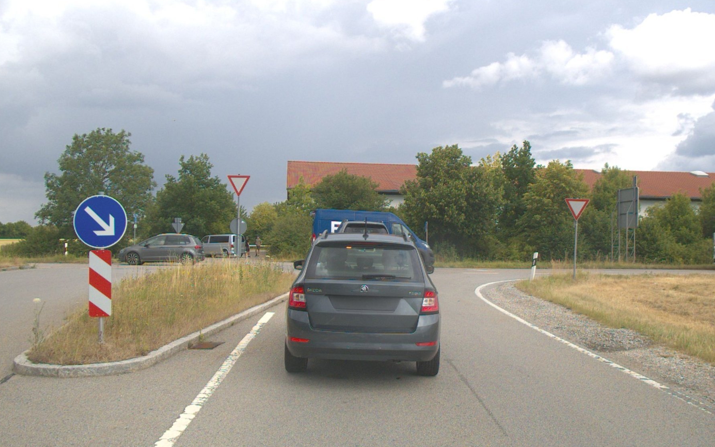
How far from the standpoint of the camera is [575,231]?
4656 cm

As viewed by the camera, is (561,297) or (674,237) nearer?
(561,297)

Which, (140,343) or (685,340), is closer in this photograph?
(140,343)

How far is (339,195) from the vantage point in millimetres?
51812

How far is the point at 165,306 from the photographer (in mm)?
10385

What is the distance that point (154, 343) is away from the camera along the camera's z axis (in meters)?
7.68

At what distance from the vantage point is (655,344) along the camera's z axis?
9451mm

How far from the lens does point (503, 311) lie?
13040mm

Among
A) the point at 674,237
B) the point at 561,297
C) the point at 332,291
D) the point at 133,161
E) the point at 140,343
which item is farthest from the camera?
the point at 674,237

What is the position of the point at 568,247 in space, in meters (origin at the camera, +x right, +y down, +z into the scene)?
(15.02, 1.60, 45.76)

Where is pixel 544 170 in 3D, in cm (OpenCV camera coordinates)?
(1418, -383, 4876)

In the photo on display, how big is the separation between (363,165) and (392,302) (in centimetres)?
6869

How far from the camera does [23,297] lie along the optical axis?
14.2m

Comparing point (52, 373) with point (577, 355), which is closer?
point (52, 373)

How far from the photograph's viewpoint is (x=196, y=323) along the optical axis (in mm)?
8897

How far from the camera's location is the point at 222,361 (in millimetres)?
7342

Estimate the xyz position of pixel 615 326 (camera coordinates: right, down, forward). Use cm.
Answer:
(449, 170, 1116)

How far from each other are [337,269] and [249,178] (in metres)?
17.4

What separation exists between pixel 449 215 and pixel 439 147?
18.4 ft

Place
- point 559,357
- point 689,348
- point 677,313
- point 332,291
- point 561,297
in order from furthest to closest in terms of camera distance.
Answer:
point 561,297 → point 677,313 → point 689,348 → point 559,357 → point 332,291

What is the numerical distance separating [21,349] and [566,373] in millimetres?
6177

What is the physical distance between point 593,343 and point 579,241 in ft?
126

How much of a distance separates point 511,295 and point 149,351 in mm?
11568
